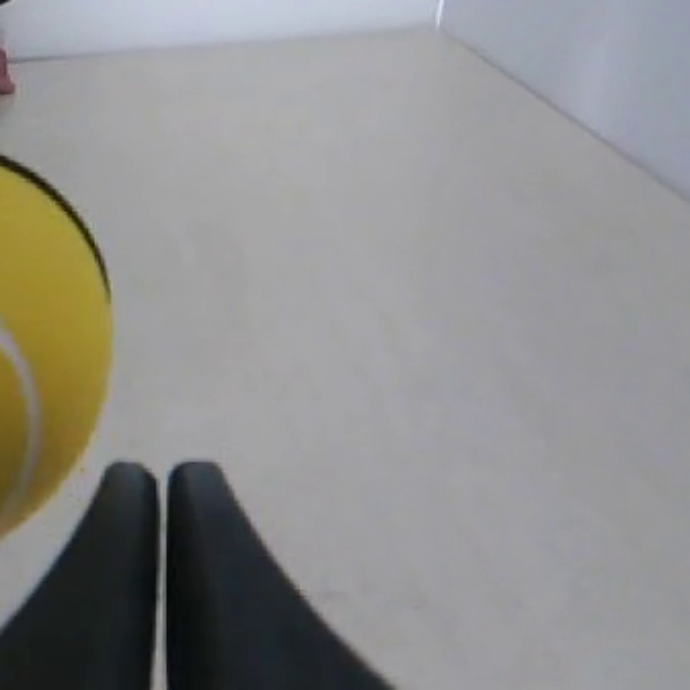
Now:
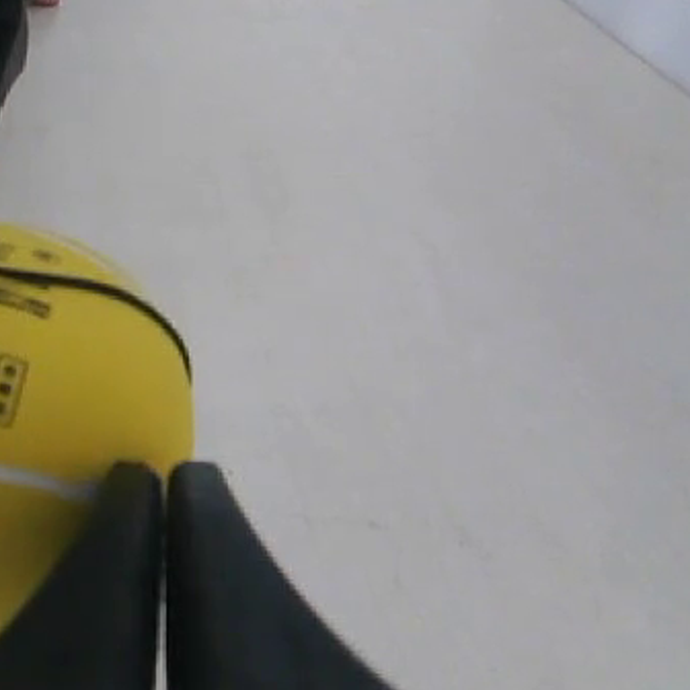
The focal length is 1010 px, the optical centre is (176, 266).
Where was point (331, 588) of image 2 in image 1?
hidden
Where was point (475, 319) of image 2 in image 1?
[426, 381]
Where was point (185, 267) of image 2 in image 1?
[138, 342]
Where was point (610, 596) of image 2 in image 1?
[570, 655]
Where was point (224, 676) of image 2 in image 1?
on the gripper
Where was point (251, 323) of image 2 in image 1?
[203, 394]
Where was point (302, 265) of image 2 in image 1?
[254, 335]
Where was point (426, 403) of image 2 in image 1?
[379, 467]
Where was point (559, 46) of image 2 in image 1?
[501, 114]
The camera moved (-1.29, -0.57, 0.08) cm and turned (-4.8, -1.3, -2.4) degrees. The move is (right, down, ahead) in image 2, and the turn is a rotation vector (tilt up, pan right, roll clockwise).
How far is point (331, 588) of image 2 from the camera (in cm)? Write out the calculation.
In image 1: hidden, so can't triangulate
Depth by eye ≈ 33.6 cm
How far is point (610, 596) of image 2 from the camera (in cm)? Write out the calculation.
In image 1: (570, 655)
Lens distortion: small
With the camera's turn undone = (570, 655) rotated by (4.8, 1.3, 2.4) degrees = (570, 580)
Disparity in x = 570 − 610 = -40 px
Pixels from centre = 570 − 176 = 394 px
Depth = (focal length × move right − pixels from centre × move ahead) ÷ disparity = (1010 × (-1.29) − 394 × 0.08) ÷ (-40) = (-1302.9 − 31.52) ÷ (-40) = -1334.42 ÷ (-40) = 33.4 cm
